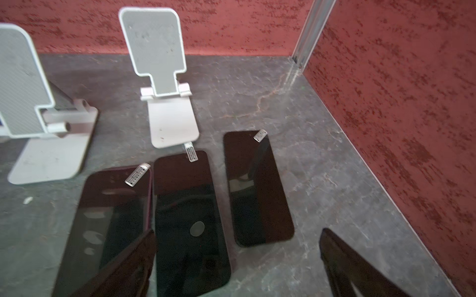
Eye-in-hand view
width of the darker phone seen at (261, 218) (centimeters)? Just the number. -> 7.1
Okay, and how long is the darker phone seen at (261, 218) (centimeters)? Just the number. -> 14.6
